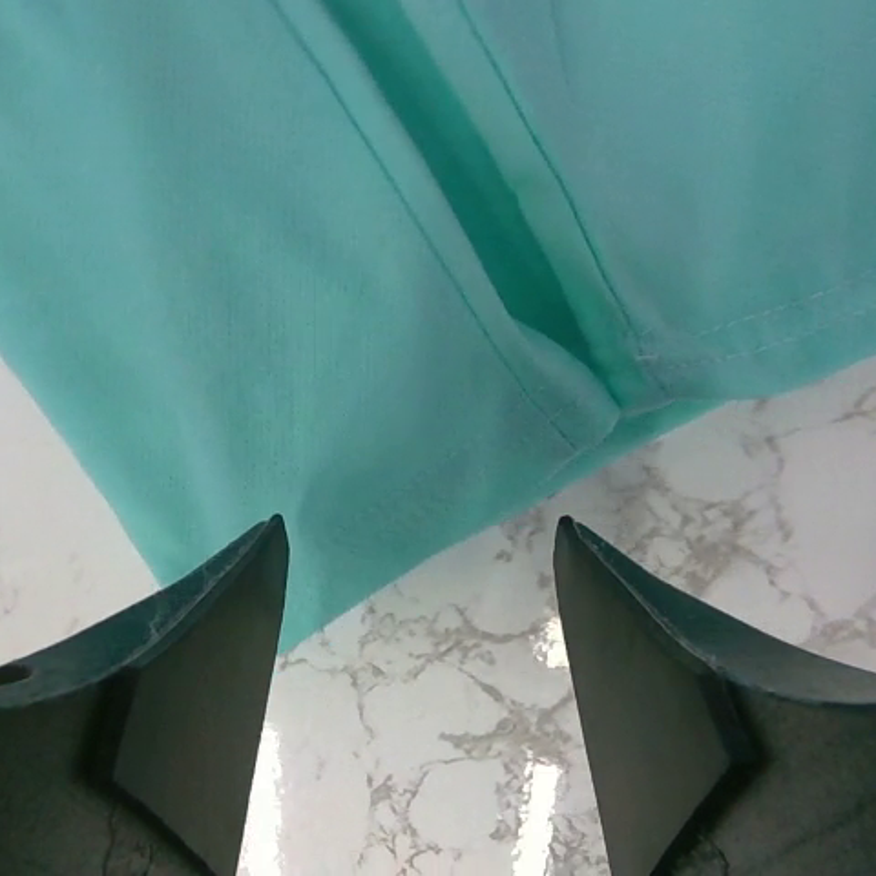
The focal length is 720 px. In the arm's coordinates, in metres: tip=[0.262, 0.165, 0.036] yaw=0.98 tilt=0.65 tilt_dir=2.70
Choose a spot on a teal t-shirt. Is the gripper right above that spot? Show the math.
Teal t-shirt: at (364, 269)
Where the gripper would land: (429, 506)
Gap right in the picture ≈ -0.014 m
Gap up in the picture ≈ 0.055 m
Picture right, in the arm's axes = (cos(yaw), sin(yaw)) = (cos(0.98), sin(0.98)) = (0.557, 0.830)
Picture up, in the arm's axes = (-sin(yaw), cos(yaw)) = (-0.830, 0.557)
Move = gap right * picture right + gap up * picture up = -0.014 * (0.557, 0.830) + 0.055 * (-0.830, 0.557) = (-0.053, 0.019) m
Goal = tip + move = (0.262, 0.165) + (-0.053, 0.019) = (0.209, 0.184) m
Length of the move = sqrt((-0.053)^2 + 0.019^2) = 0.056 m
Lined up (within 0.02 m)? 0.056 >= 0.02, so no
